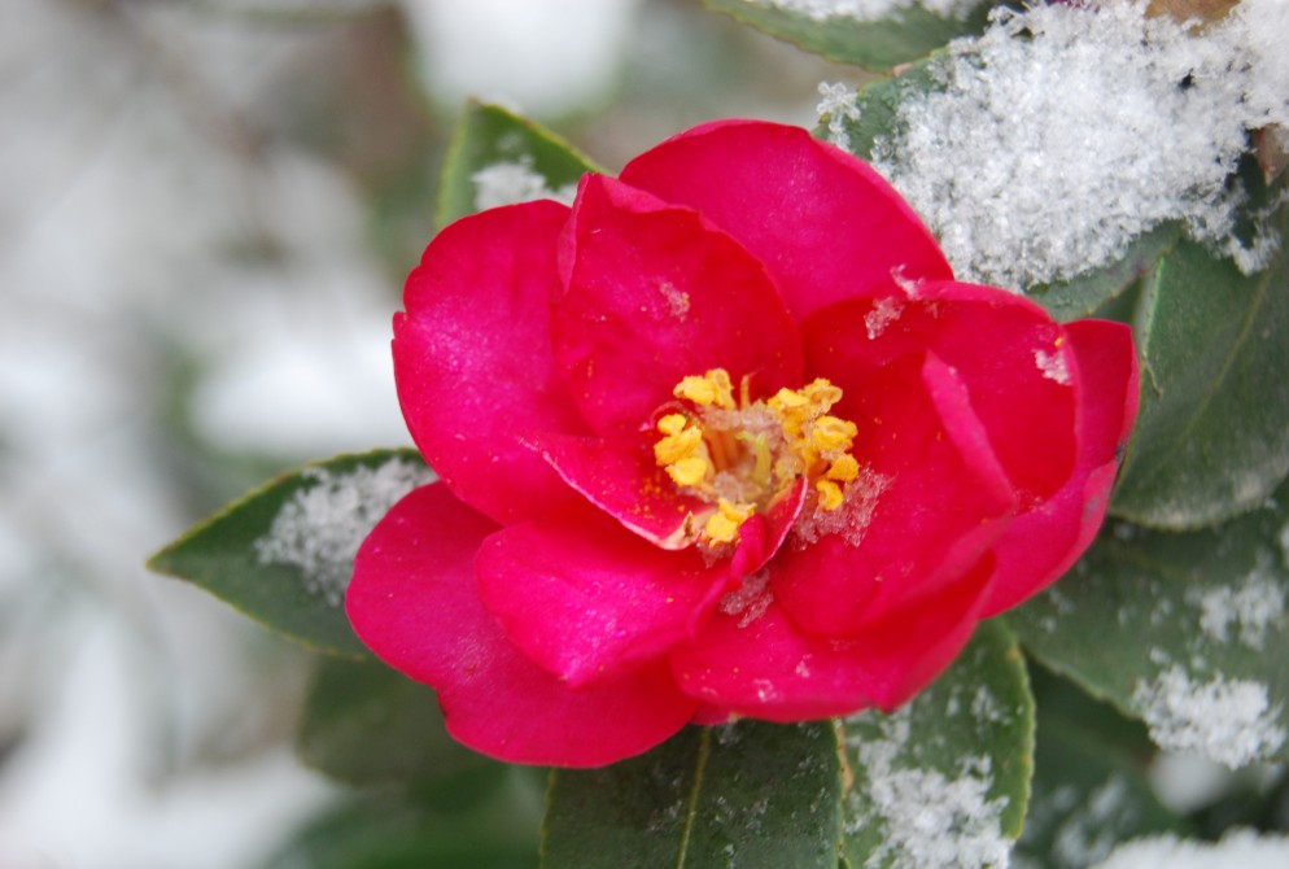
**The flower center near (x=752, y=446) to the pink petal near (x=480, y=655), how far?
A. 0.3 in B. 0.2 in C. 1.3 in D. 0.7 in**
C

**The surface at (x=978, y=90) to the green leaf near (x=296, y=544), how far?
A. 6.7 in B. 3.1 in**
B

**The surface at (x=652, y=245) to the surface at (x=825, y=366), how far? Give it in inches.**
0.7 in.

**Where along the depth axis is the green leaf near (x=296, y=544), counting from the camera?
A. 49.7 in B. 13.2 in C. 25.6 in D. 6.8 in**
D

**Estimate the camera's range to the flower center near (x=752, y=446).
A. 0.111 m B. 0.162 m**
B

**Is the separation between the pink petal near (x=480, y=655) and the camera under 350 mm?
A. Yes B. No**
A

